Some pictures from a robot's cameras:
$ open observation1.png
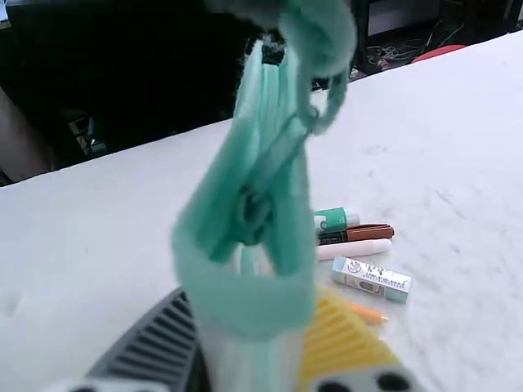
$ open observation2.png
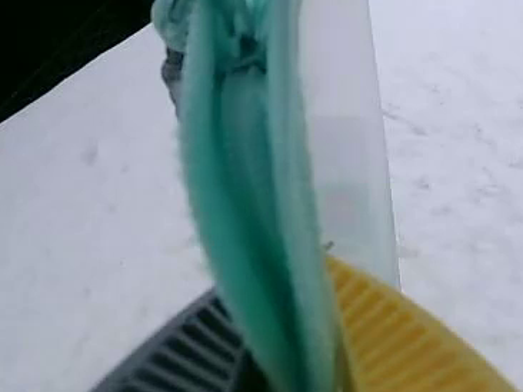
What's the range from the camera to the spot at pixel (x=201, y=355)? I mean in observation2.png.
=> Approximately 0.102 m.
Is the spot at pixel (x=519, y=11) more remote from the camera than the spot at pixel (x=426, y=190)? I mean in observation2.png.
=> yep
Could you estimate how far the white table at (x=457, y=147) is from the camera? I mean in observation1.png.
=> Roughly 0.412 m.
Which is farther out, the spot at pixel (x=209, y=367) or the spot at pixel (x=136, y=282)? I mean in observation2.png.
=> The spot at pixel (x=136, y=282) is farther.
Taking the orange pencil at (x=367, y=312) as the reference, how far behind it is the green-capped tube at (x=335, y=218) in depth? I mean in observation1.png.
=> by 0.063 m
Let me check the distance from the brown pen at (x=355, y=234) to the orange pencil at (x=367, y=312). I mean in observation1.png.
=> They're about 0.077 m apart.
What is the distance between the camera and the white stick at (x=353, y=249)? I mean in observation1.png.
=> Its depth is about 0.324 m.
